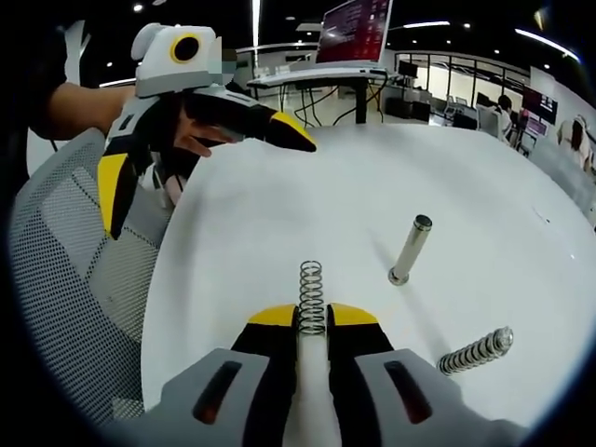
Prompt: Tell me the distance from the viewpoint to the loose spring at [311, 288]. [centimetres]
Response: 14 centimetres

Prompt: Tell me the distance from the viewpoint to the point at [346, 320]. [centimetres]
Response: 8 centimetres

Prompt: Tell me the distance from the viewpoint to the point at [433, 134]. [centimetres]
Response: 44 centimetres

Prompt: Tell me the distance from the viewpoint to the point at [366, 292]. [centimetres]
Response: 13 centimetres

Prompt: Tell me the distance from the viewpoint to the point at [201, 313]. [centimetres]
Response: 12 centimetres

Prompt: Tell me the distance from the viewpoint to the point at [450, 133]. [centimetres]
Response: 47 centimetres

